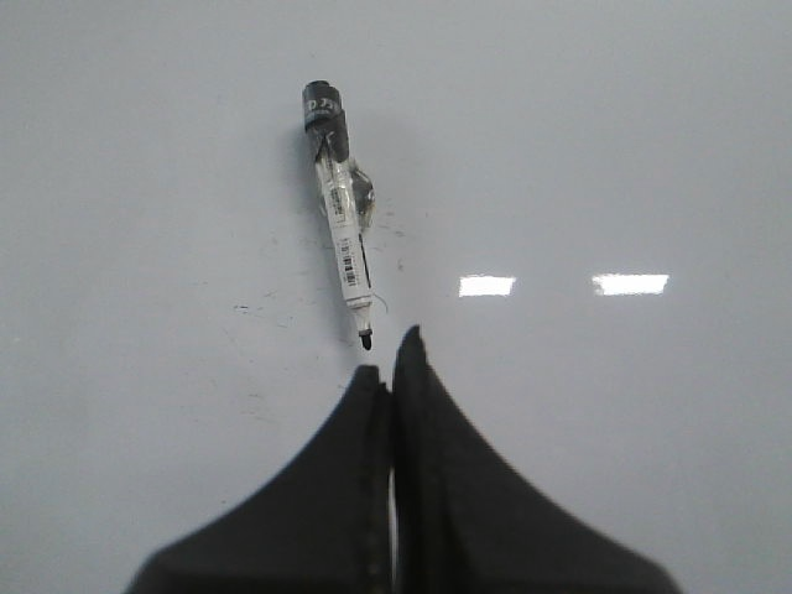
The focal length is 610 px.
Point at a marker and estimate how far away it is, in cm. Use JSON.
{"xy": [348, 191], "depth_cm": 30.8}
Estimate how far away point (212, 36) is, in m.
0.343
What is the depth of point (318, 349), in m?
0.319
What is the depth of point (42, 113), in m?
0.341
